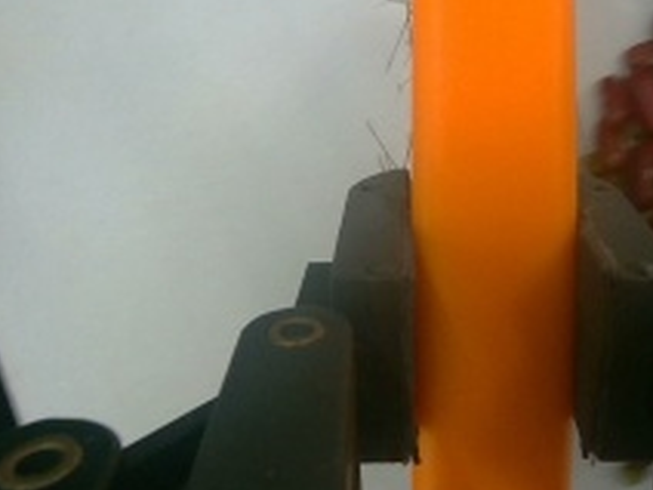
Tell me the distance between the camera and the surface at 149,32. 235 mm.
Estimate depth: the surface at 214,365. 217 mm.
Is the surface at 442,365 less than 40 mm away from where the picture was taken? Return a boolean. False
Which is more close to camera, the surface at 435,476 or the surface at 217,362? The surface at 435,476.
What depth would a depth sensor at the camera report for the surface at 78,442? 67 mm.
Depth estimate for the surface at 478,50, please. 78 mm.
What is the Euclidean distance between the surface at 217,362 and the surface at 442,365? 142 mm.
